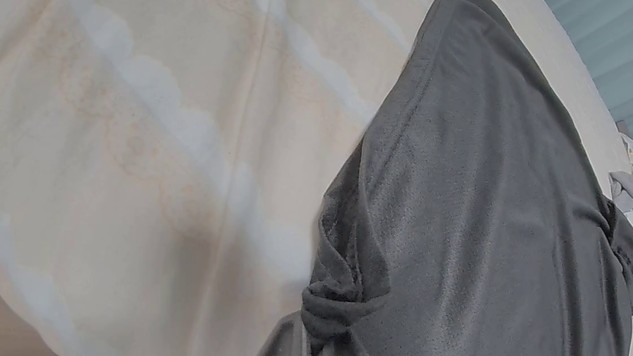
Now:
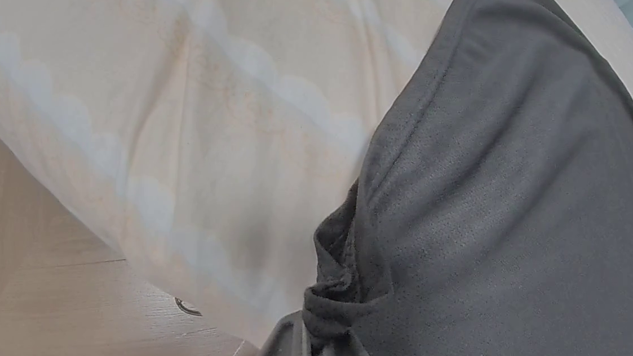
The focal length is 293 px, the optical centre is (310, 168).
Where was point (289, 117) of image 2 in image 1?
[123, 102]
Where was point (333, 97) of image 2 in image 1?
[188, 89]
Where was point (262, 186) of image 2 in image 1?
[64, 175]
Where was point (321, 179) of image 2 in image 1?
[135, 182]
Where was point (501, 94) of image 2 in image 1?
[424, 127]
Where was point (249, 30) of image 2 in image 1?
[121, 2]
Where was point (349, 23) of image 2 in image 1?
[246, 15]
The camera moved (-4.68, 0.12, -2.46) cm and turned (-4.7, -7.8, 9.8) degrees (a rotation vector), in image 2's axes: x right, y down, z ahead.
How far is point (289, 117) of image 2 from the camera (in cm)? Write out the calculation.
In image 1: (123, 102)
Lens distortion: too large to triangulate
Estimated depth: about 12.0 cm
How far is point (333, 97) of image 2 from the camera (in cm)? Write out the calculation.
In image 1: (188, 89)
Lens distortion: too large to triangulate
Estimated depth: about 13.0 cm
